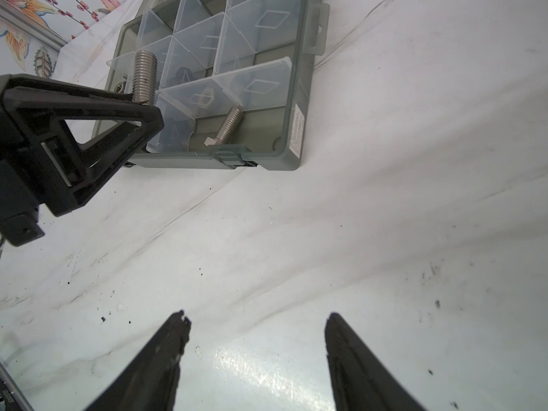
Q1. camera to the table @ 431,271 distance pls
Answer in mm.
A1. It's about 159mm away.

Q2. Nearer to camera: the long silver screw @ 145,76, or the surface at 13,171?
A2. The surface at 13,171, it seems.

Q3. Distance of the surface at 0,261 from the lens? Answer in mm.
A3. Its depth is about 498mm.

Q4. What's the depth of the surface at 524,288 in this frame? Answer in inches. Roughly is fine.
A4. Depth: 6in.

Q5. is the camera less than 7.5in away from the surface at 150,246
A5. no

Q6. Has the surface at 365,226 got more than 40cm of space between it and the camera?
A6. no

